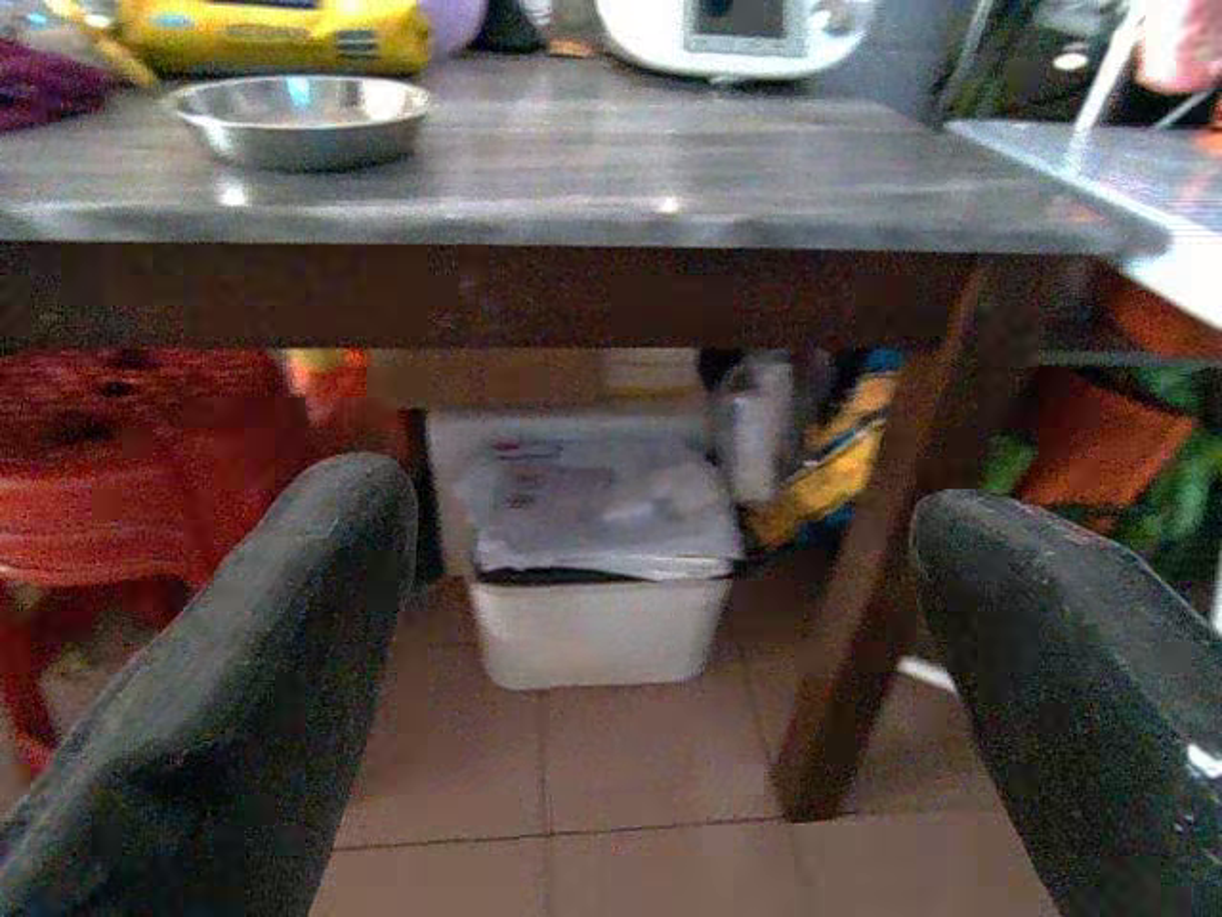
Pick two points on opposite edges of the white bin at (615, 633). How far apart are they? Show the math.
Physical size ~ 30.1 cm
Endpoints: (480, 636), (713, 632)
Apparent size = sqrt((713 - 480)**2 + (636 - 632)**2) = 233 px
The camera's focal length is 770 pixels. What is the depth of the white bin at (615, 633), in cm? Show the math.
Depth = focal length * physical size / apparent size = 770 * 30.1 / 233 = 99.5 cm
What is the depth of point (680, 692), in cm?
105.6
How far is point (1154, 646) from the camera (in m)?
0.066
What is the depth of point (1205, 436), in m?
1.012
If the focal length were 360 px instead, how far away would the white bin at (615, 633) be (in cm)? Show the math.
Depth = focal length * physical size / apparent size = 360 * 30.1 / 233 = 46.5 cm
